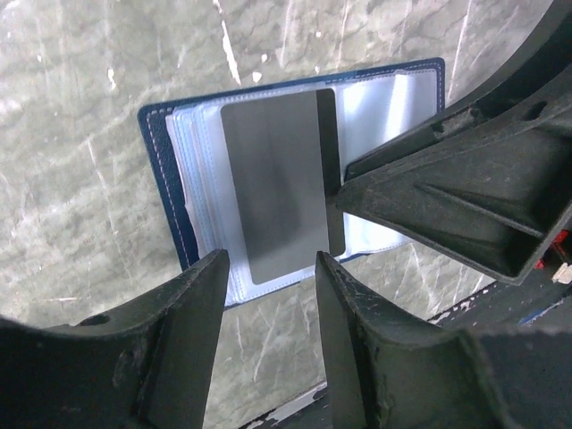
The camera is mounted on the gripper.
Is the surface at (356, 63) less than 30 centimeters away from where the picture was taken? yes
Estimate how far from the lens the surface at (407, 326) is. 7 centimeters
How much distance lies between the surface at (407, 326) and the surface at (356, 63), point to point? 14 centimeters
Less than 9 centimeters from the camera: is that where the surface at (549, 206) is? no
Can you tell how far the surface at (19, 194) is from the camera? 13 centimeters
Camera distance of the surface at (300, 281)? 20 centimeters
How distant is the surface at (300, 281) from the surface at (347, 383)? 12 centimeters
